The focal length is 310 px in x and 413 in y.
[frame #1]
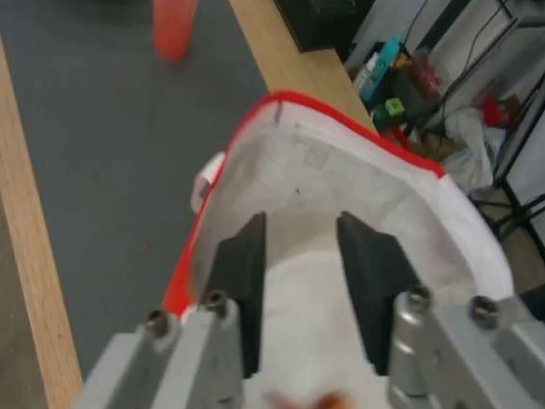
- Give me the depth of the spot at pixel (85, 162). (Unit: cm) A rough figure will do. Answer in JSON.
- {"value_cm": 44}
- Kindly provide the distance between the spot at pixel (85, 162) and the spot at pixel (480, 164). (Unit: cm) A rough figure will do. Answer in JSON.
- {"value_cm": 226}
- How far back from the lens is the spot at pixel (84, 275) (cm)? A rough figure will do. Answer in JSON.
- {"value_cm": 40}
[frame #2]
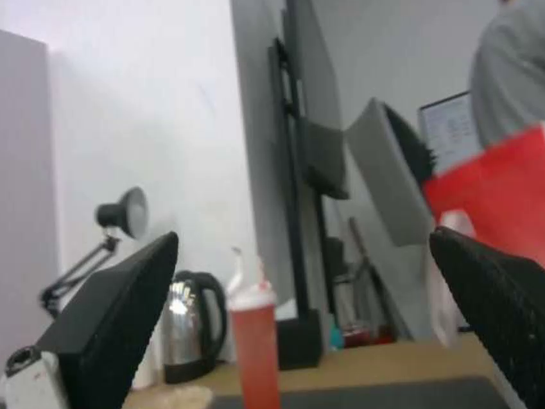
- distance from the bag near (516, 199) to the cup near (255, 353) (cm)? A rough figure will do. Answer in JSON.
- {"value_cm": 39}
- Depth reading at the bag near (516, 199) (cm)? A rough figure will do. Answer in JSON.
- {"value_cm": 30}
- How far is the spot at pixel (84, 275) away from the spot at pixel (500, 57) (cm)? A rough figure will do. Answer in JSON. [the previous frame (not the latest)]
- {"value_cm": 240}
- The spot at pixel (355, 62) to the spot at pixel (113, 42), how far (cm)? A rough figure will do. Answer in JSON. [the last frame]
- {"value_cm": 235}
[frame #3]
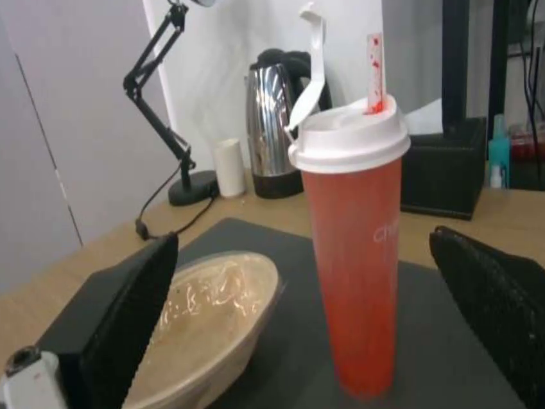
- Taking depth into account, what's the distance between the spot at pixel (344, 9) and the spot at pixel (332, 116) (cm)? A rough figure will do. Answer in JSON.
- {"value_cm": 47}
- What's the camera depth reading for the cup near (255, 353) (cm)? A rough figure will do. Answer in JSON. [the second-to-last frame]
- {"value_cm": 51}
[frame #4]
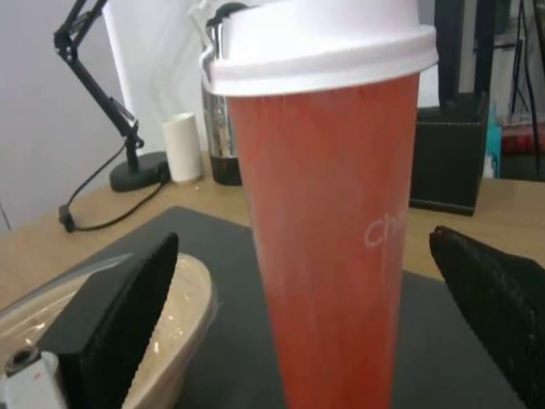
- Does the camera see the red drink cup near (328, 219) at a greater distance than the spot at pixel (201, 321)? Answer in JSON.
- {"value": false}
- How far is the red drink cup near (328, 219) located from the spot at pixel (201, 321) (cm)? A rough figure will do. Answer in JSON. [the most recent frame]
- {"value_cm": 12}
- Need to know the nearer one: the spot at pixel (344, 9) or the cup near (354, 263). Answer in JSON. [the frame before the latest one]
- {"value": "cup near (354, 263)"}
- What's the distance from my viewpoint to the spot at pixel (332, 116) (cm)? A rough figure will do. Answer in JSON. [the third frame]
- {"value_cm": 24}
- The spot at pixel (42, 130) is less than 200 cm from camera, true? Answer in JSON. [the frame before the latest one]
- {"value": true}
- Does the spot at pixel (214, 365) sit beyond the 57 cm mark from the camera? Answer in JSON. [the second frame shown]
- {"value": true}
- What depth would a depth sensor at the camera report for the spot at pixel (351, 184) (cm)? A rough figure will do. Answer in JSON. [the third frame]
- {"value_cm": 21}
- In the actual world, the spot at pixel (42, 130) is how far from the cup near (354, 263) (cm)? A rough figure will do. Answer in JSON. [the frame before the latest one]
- {"value_cm": 114}
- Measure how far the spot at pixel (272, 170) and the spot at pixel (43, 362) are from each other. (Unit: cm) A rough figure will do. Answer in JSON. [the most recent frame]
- {"value_cm": 7}
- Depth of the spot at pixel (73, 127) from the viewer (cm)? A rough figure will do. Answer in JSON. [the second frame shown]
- {"value_cm": 128}
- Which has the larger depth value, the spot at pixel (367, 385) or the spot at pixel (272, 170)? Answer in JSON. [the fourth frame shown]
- {"value": "spot at pixel (367, 385)"}
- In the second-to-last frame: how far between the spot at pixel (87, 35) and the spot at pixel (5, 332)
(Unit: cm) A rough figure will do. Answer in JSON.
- {"value_cm": 80}
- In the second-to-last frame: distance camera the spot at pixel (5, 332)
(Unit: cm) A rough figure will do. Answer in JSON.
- {"value_cm": 50}
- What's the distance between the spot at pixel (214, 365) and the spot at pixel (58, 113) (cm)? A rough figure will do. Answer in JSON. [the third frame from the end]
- {"value_cm": 104}
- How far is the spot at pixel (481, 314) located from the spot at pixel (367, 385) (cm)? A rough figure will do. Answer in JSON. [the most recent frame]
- {"value_cm": 6}
